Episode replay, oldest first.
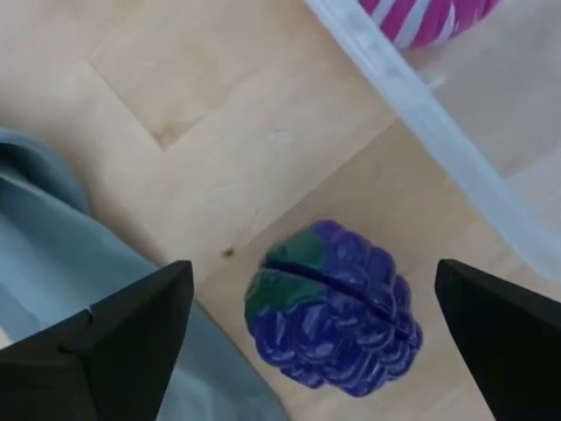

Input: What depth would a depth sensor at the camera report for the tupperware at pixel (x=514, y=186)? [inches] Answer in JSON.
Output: {"value_in": 5}
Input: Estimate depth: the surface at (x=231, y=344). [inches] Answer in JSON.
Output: {"value_in": 6}
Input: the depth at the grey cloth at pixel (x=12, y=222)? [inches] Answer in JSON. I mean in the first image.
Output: {"value_in": 5}
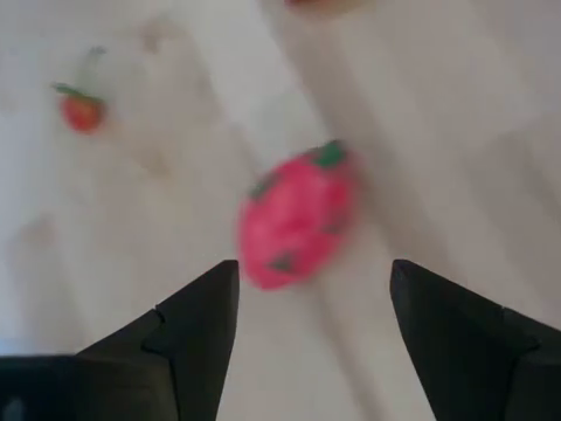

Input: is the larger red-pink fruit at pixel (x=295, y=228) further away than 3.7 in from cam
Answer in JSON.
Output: {"value": true}
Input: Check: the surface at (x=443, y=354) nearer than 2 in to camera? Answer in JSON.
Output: {"value": false}
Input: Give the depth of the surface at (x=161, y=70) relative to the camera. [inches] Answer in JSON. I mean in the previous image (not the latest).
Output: {"value_in": 6}
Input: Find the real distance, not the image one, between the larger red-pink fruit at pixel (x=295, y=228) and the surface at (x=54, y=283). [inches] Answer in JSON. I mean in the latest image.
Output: {"value_in": 7}
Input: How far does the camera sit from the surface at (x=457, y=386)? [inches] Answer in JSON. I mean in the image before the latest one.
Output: {"value_in": 6}
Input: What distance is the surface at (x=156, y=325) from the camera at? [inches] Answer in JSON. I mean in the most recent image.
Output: {"value_in": 3}
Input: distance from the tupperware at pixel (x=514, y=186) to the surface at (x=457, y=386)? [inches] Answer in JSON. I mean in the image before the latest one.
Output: {"value_in": 3}
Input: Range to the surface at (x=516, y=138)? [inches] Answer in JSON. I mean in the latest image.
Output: {"value_in": 7}
